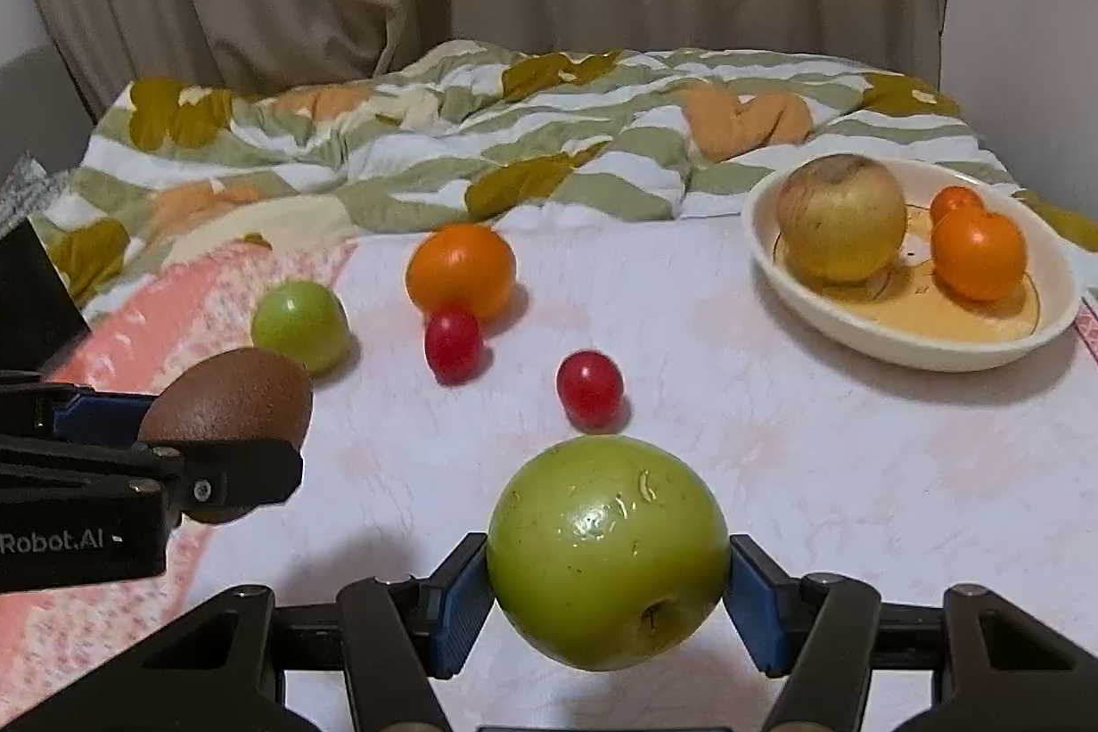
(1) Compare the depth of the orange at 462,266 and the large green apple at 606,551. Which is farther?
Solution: The orange is farther.
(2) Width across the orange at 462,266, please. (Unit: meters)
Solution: 0.057 m, roughly.
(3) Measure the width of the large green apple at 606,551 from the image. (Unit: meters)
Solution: Best guess: 0.046 m.
